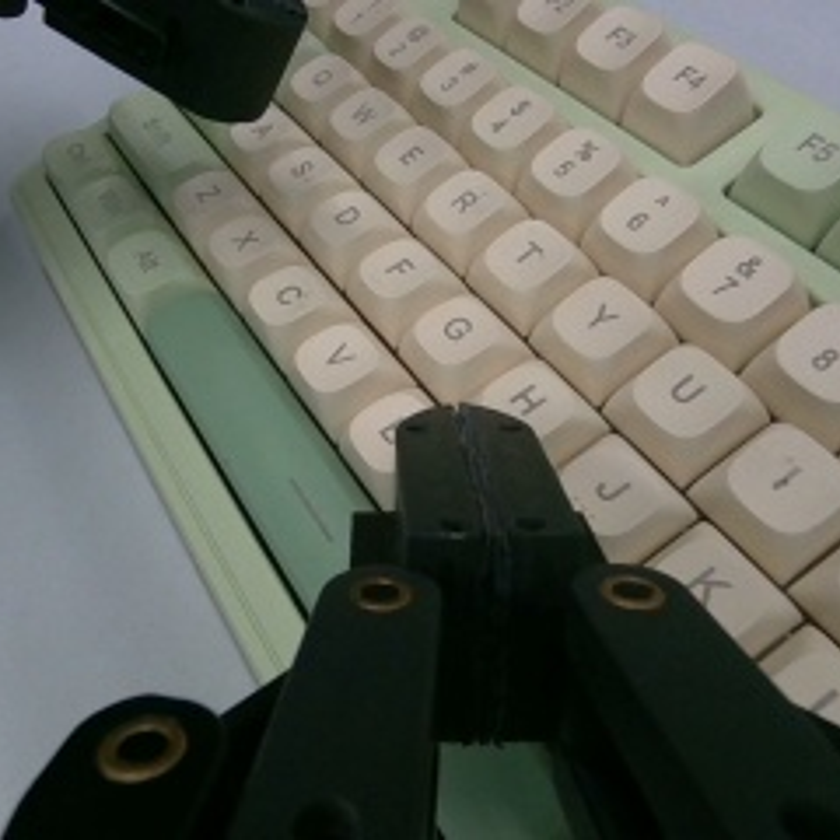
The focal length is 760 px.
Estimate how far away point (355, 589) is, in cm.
6.9
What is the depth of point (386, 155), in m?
0.158
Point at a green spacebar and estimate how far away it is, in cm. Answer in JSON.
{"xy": [292, 481], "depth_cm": 12.3}
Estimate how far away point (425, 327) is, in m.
0.132
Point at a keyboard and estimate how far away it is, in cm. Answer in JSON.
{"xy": [533, 218], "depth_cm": 14.5}
